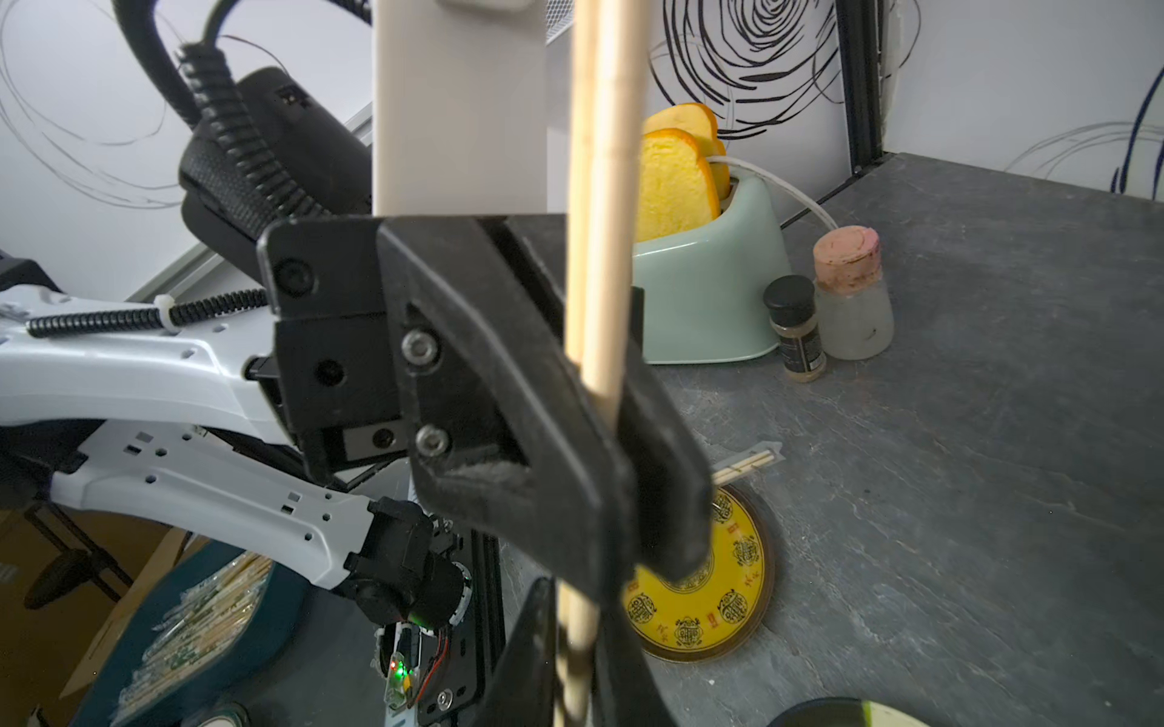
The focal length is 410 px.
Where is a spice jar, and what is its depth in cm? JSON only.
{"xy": [790, 301], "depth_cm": 35.6}
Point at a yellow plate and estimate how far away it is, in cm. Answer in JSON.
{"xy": [697, 617], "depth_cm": 32.8}
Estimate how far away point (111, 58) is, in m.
0.404
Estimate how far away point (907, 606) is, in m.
0.273
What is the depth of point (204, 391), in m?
0.208
